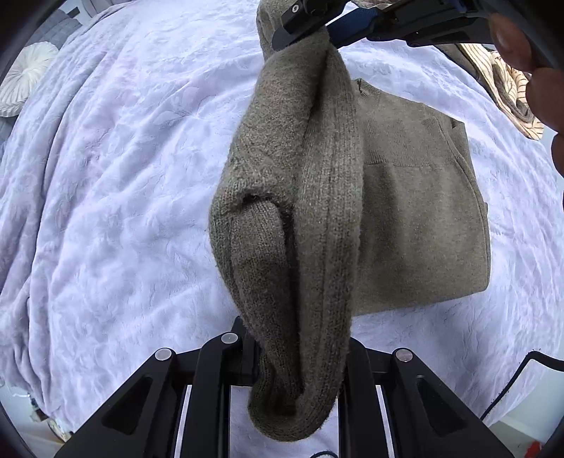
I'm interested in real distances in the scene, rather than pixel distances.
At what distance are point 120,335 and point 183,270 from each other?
0.147 meters

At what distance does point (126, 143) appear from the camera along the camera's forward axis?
0.896 ft

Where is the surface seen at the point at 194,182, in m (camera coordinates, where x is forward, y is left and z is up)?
(0.241, 0.108, 0.069)

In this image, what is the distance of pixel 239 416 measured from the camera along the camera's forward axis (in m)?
0.204

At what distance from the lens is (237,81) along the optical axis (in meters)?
0.262

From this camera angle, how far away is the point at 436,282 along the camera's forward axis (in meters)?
0.209

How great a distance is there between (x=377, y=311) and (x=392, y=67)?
1.290 ft

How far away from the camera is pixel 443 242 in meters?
0.211

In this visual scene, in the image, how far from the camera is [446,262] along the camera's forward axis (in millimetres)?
209

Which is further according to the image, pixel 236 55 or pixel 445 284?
pixel 236 55

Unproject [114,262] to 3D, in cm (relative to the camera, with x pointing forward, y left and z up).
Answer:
(23.6, 23.7, -3.1)

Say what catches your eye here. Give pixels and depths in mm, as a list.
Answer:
- white bedspread (116, 183): 258 mm
- olive sweater (420, 211): 224 mm

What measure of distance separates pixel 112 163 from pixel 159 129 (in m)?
0.107

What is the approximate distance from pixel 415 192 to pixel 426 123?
0.404 ft

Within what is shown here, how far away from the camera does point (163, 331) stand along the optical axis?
21.0 cm

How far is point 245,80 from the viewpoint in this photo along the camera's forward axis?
0.261 meters
